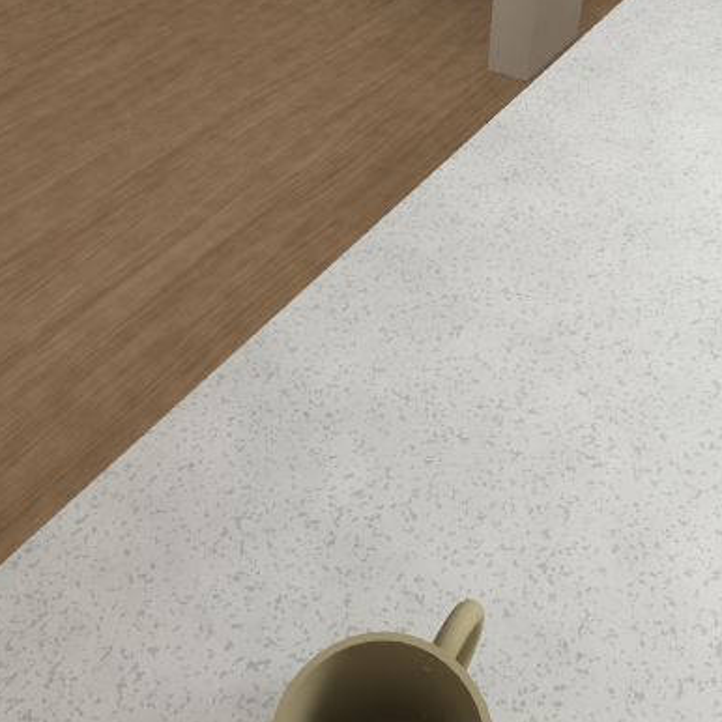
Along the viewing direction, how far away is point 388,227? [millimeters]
roughly 546 mm

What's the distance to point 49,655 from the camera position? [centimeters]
roughly 33.3 cm

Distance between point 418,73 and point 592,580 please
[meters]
roughly 2.352 m

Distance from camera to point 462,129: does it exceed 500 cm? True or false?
false

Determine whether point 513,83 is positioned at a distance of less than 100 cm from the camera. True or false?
false

